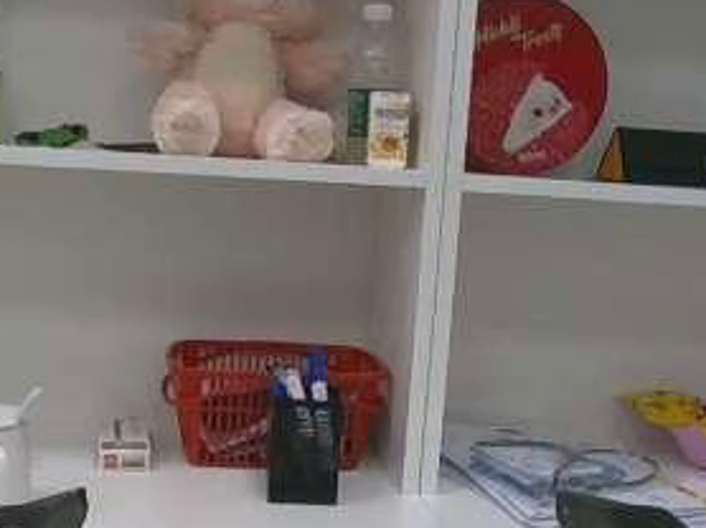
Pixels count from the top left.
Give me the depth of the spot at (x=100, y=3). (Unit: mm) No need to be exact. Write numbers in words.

One thousand one hundred seventy-five millimetres.

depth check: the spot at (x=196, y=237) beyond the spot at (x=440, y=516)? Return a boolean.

True

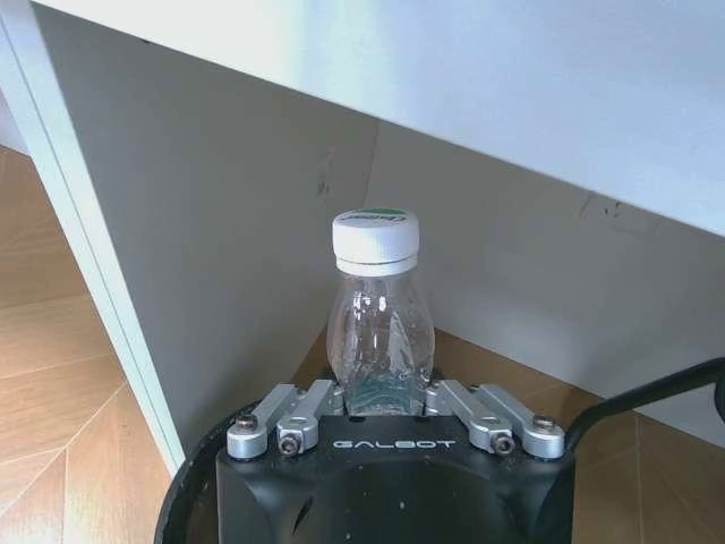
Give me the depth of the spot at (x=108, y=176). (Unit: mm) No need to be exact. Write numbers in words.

Two hundred twenty-two millimetres.

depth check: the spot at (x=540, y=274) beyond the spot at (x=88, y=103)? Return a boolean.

True

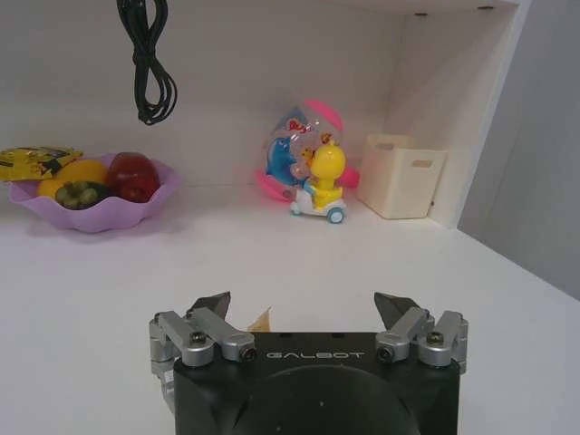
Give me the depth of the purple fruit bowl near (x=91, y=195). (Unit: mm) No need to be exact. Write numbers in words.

Four hundred thirty-six millimetres.

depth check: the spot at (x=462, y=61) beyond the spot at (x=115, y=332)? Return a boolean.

True

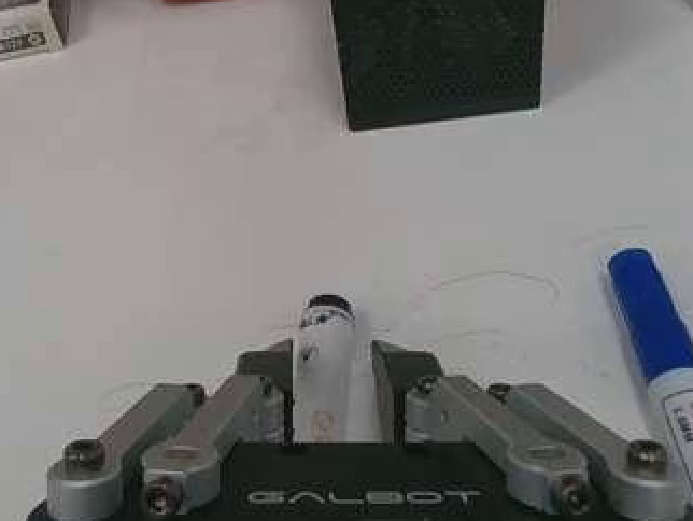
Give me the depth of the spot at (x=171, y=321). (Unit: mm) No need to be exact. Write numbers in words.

Two hundred sixty-one millimetres.

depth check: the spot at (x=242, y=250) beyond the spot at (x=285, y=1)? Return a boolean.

False

